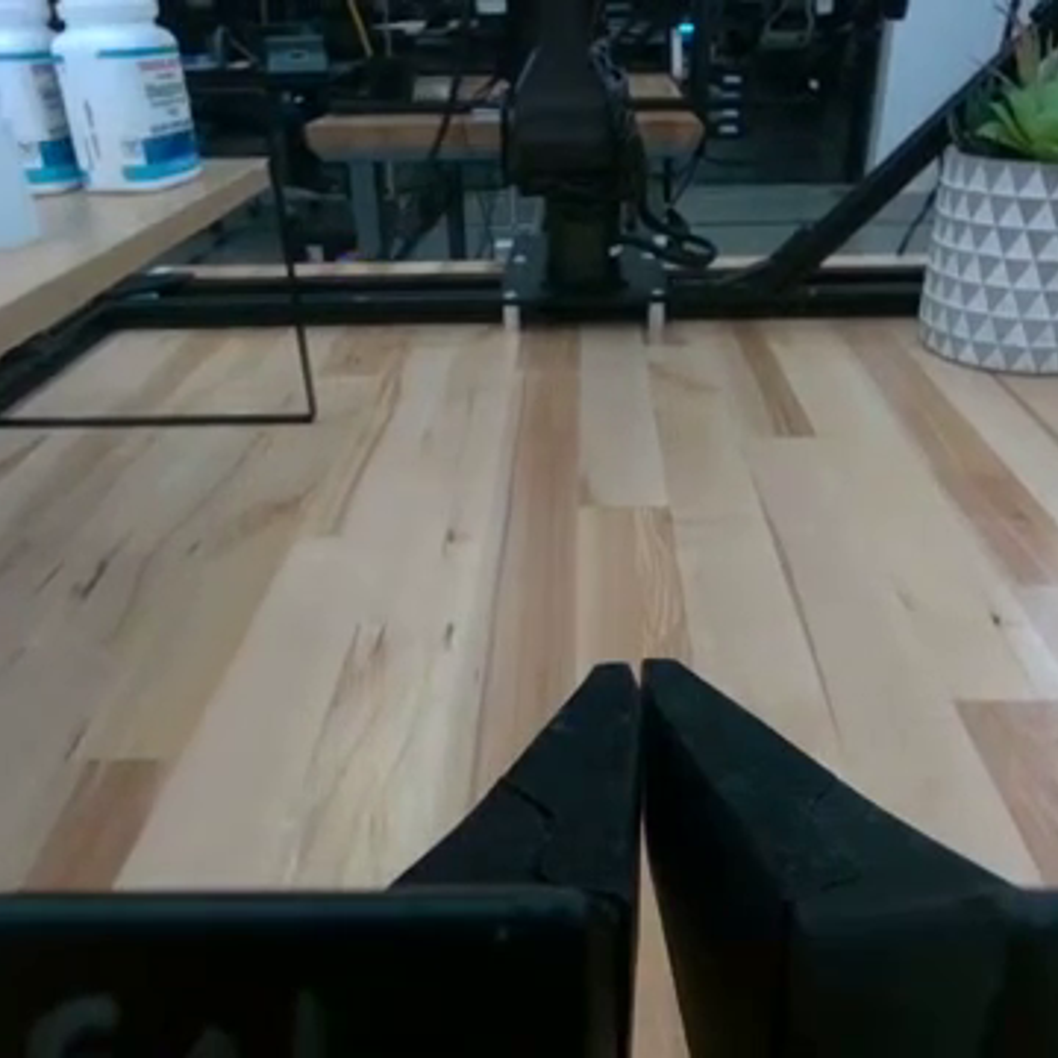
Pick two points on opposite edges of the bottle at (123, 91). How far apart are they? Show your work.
Actual size: about 4.9 cm
Edges: (65, 104), (183, 79)
Apparent size = sqrt((183 - 65)^2 + (104 - 79)^2) = 121 px
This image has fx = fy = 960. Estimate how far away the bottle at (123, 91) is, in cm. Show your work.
Distance from the camera = focal length * actual size / apparent size = 960 * 4.9 / 121 = 38.9 cm
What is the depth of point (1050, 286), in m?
0.57
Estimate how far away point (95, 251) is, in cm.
31.8
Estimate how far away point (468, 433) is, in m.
0.54
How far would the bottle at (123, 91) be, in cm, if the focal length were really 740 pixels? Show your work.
Distance from the camera = focal length * actual size / apparent size = 740 * 4.9 / 121 = 30.0 cm
